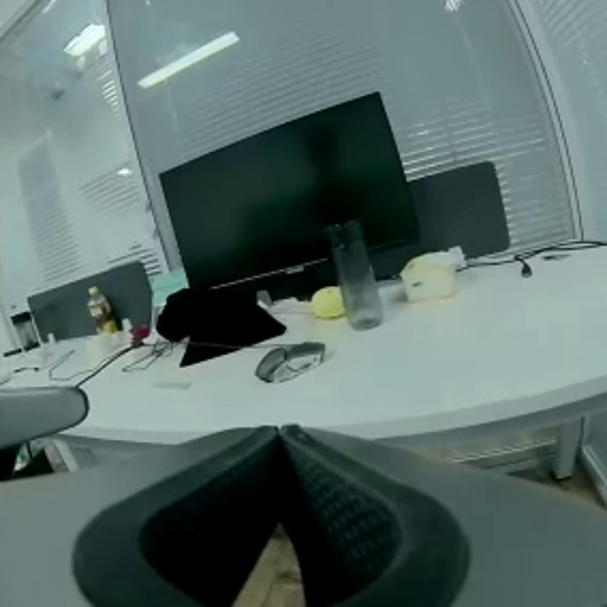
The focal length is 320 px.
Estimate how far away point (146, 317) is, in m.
1.106
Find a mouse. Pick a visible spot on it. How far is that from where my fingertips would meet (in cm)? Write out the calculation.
Where the fingertips would meet: at (257, 421), depth ≈ 10.7 cm
Mouse: at (287, 358), depth ≈ 47.1 cm
Forward = object depth - fingertip depth = 47.1 - 10.7 = 36.4 cm
Right of the fingertips ≈ 2.1 cm
Down from the fingertips ≈ 7.9 cm
Total distance = √(forward² + right² + down²) = √(36.4² + 2.1² + 7.9²) = 37.3 cm
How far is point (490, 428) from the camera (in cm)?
28.0
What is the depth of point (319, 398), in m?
0.393
